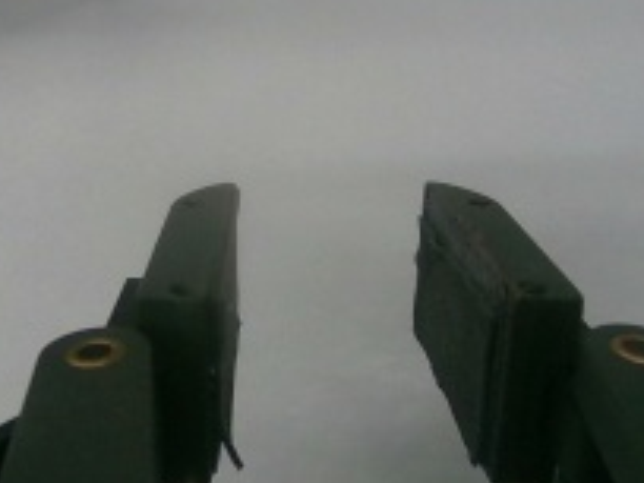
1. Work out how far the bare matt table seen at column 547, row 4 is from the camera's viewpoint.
Depth: 7.4 inches.
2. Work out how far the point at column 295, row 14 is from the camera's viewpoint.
Depth: 8.2 inches.
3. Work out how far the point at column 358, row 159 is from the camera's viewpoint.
Depth: 6.7 inches.
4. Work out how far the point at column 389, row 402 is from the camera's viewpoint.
Depth: 5.4 inches.
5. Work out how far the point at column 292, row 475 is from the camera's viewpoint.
Depth: 5.2 inches.
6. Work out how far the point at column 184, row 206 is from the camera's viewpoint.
Depth: 3.7 inches.
